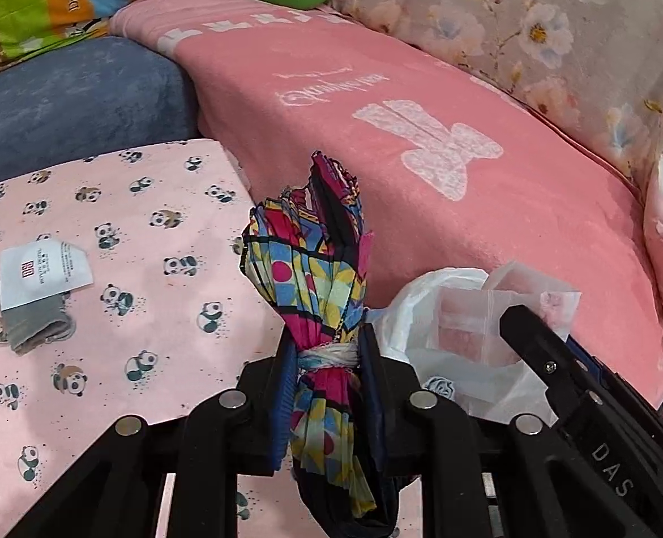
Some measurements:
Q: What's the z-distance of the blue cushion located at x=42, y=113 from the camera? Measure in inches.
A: The blue cushion located at x=42, y=113 has a depth from the camera of 16.8 inches.
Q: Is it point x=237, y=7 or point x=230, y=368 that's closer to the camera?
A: Comparing how far point x=237, y=7 and point x=230, y=368 are from the camera, the nearer is point x=230, y=368.
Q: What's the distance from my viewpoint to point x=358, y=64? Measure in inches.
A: From where the picture was taken, point x=358, y=64 is about 26.5 inches away.
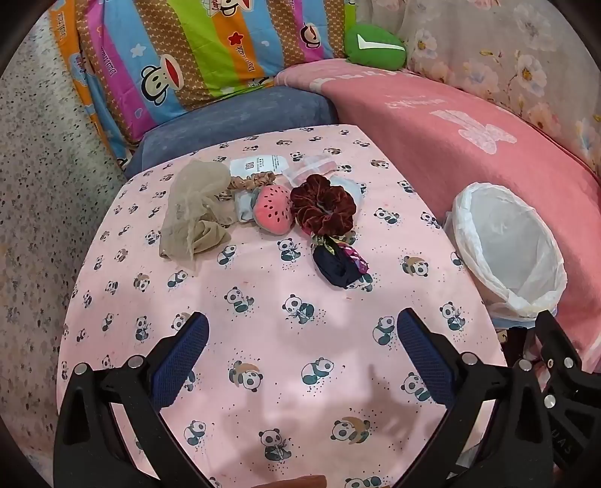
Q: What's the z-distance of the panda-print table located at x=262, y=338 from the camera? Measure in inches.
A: The panda-print table located at x=262, y=338 has a depth from the camera of 8.9 inches.
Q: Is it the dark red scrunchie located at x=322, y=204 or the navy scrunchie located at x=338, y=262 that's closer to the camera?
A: Comparing how far the dark red scrunchie located at x=322, y=204 and the navy scrunchie located at x=338, y=262 are from the camera, the nearer is the navy scrunchie.
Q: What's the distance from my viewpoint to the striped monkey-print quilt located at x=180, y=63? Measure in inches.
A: From where the picture was taken, the striped monkey-print quilt located at x=180, y=63 is about 24.9 inches away.
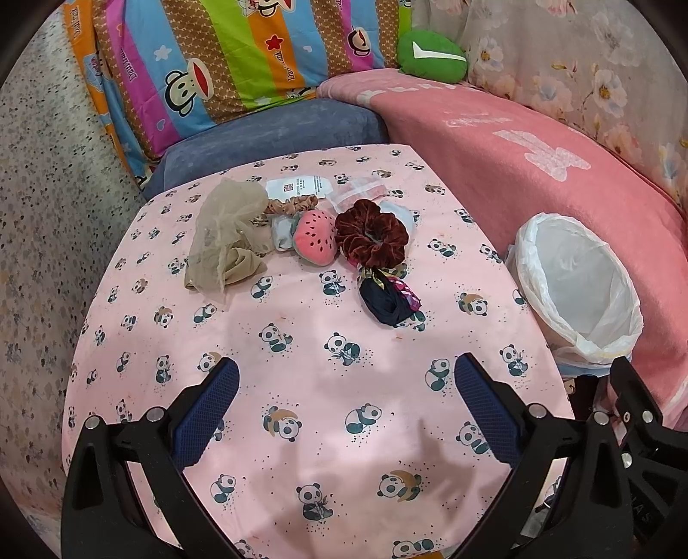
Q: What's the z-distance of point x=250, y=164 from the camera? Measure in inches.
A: Point x=250, y=164 has a depth from the camera of 21.1 inches.
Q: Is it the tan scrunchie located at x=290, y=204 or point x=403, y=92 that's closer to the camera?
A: Comparing how far the tan scrunchie located at x=290, y=204 and point x=403, y=92 are from the camera, the nearer is the tan scrunchie located at x=290, y=204.
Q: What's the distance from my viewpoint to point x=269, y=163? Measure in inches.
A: From where the picture was taken, point x=269, y=163 is about 20.5 inches away.
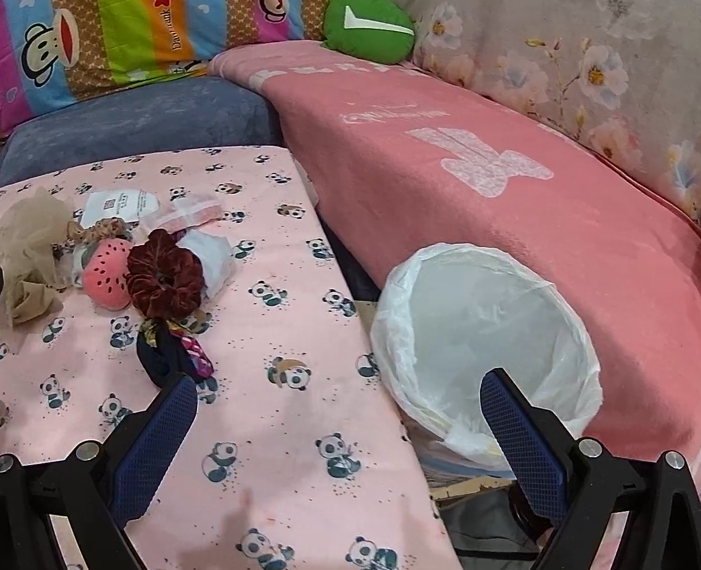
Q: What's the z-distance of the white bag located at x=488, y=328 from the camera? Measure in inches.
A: The white bag located at x=488, y=328 has a depth from the camera of 18.0 inches.
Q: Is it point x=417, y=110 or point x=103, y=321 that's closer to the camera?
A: Comparing how far point x=417, y=110 and point x=103, y=321 are from the camera, the nearer is point x=103, y=321.
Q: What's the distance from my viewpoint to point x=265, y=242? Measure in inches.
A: From where the picture was taken, point x=265, y=242 is about 15.2 inches away.
